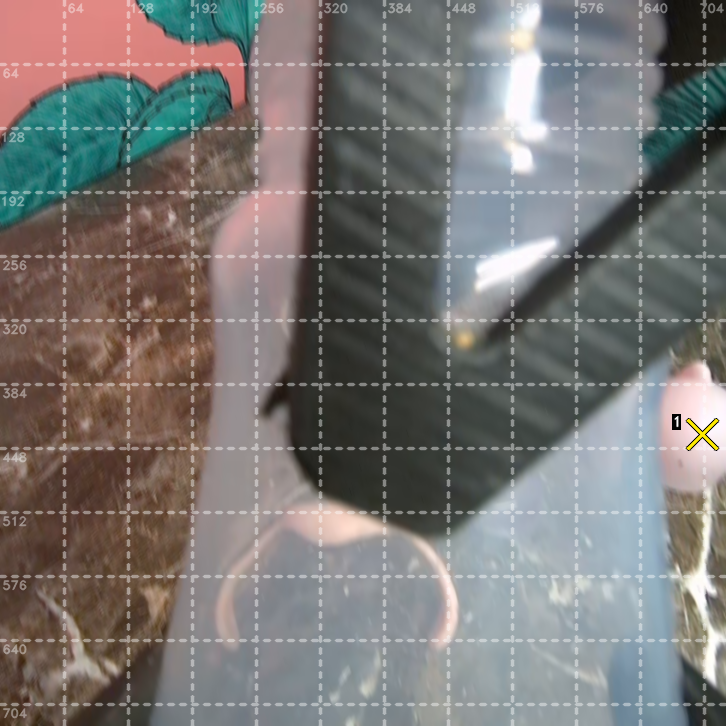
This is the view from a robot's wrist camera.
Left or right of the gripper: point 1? right
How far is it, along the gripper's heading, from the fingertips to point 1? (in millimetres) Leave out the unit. 192
